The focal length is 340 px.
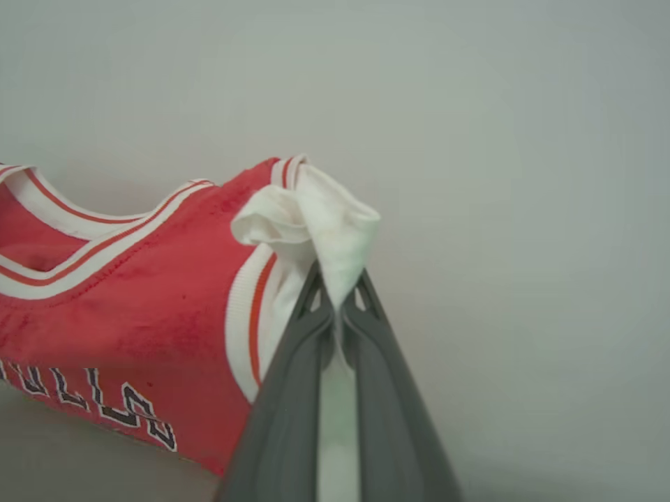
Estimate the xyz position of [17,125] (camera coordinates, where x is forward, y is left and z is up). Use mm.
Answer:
(296, 291, 115)

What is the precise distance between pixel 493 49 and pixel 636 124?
0.110 metres

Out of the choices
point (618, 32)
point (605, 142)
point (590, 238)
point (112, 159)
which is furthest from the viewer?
point (112, 159)

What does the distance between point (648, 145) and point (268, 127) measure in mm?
269

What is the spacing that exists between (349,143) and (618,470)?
0.493 meters

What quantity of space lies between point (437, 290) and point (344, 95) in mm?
182

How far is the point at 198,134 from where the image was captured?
27.3 centimetres

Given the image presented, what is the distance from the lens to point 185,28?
0.236 metres

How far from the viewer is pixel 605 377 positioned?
32.7 centimetres

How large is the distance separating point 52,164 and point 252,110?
21.2cm

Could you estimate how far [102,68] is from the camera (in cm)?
25.8

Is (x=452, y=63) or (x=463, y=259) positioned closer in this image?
(x=452, y=63)

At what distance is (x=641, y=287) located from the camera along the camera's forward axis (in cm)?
27.6

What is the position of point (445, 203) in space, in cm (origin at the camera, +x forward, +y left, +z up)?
(26.8, -8.6, 3.8)

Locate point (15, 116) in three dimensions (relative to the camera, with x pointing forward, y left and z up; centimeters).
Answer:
(29.1, 28.8, 12.2)

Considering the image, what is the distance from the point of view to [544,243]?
0.889ft

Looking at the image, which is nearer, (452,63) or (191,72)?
(452,63)

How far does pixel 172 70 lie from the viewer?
0.824 ft

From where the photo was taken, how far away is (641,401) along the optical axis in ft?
1.093

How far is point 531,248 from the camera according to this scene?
27.4 centimetres

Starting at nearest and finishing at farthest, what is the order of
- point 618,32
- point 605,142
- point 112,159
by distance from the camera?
point 618,32, point 605,142, point 112,159

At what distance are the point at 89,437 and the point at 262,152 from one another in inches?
10.71

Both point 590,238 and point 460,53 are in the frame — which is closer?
point 460,53
